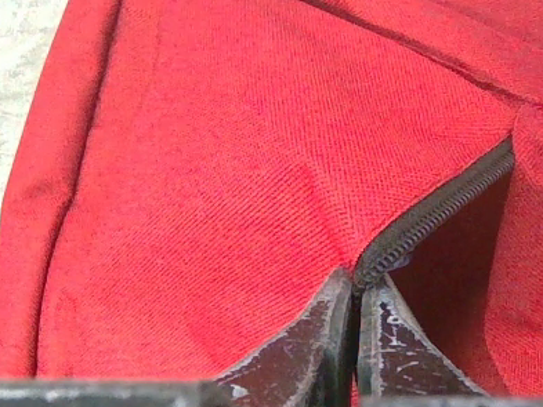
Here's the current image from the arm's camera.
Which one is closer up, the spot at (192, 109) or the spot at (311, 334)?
the spot at (311, 334)

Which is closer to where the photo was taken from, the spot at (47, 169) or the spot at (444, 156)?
the spot at (444, 156)

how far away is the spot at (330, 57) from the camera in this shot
~187 millimeters

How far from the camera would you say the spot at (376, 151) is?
~162 millimeters

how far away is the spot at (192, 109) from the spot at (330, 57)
~48 millimeters

